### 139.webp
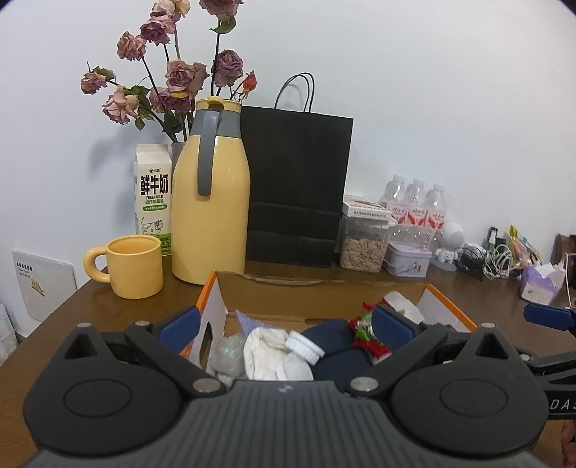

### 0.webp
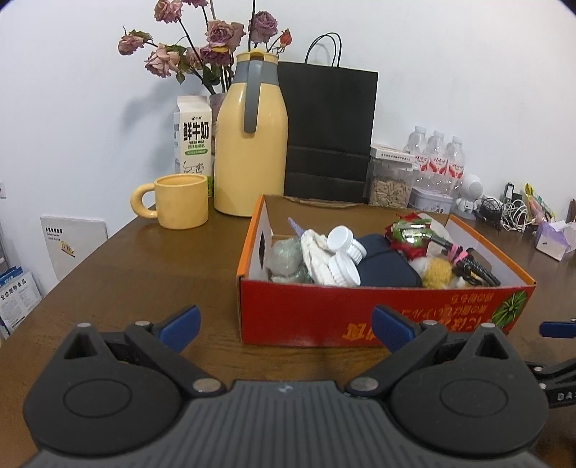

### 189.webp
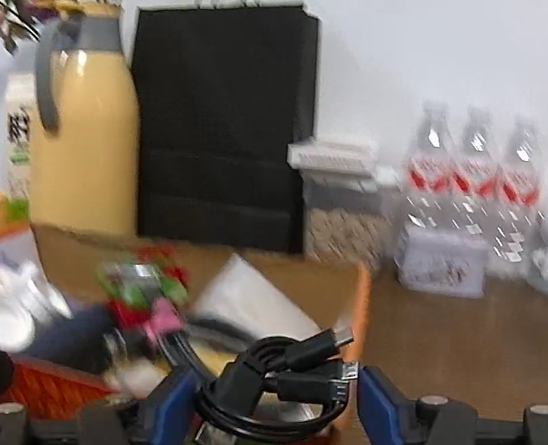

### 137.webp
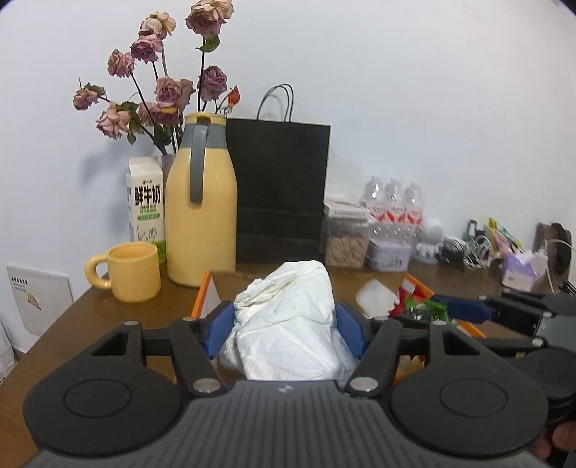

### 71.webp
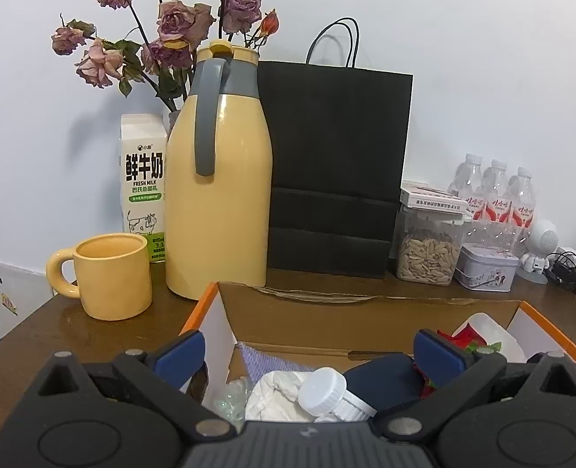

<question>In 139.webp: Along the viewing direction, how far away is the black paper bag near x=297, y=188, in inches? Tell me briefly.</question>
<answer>21.9 in from the camera.</answer>
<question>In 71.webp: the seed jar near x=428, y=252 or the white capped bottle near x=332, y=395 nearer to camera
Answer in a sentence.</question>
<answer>That's the white capped bottle.</answer>
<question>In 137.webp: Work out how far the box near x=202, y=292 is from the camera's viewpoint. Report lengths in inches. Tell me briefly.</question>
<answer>Around 12.4 in.</answer>
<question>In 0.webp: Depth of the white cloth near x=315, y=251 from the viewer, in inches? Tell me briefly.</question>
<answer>Estimated at 10.6 in.</answer>
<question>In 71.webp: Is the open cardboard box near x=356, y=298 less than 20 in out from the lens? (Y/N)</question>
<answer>Y</answer>
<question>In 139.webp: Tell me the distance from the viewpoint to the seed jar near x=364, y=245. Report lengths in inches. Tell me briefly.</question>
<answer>Depth: 22.7 in.</answer>
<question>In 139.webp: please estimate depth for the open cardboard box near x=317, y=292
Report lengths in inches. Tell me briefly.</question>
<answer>14.7 in, roughly.</answer>
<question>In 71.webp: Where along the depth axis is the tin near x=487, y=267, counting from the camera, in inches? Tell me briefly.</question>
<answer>18.9 in from the camera.</answer>
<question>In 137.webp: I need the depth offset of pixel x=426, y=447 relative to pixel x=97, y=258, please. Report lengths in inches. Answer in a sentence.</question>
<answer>I'd say -13.7 in.</answer>
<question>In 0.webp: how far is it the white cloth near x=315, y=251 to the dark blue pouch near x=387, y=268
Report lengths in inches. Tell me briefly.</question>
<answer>Close to 3.3 in.</answer>
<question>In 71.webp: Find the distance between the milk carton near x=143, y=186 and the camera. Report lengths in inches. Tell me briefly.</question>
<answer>Estimated at 18.2 in.</answer>
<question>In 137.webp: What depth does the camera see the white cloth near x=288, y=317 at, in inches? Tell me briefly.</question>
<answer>Estimated at 5.2 in.</answer>
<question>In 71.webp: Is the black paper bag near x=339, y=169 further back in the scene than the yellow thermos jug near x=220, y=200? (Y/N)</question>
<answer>Y</answer>
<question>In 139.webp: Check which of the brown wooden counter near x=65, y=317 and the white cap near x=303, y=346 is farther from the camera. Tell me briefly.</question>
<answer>Probably the brown wooden counter.</answer>
